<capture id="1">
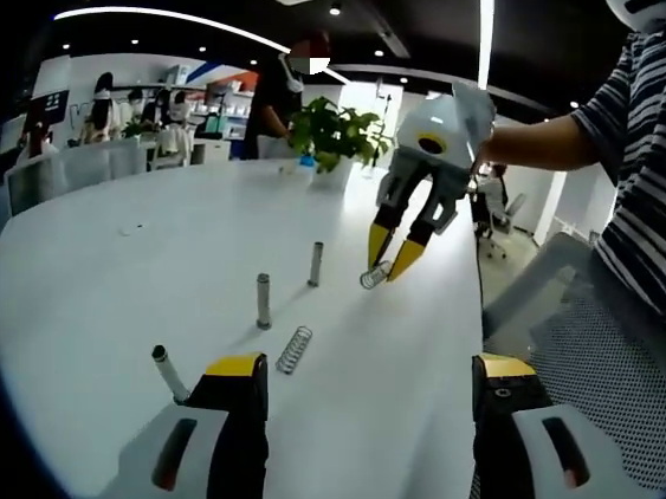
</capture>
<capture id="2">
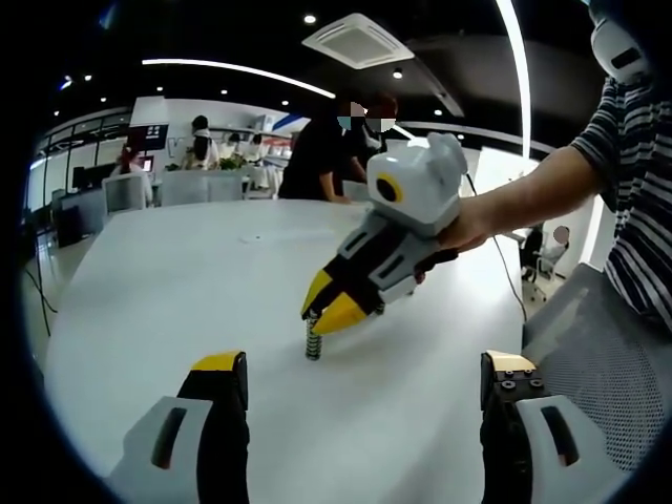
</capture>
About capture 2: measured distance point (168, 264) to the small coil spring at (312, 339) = 32.6 cm.
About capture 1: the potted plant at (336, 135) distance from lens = 76.4 cm.
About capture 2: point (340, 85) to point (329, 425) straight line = 468.1 cm.
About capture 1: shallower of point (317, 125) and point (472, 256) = Point (472, 256).
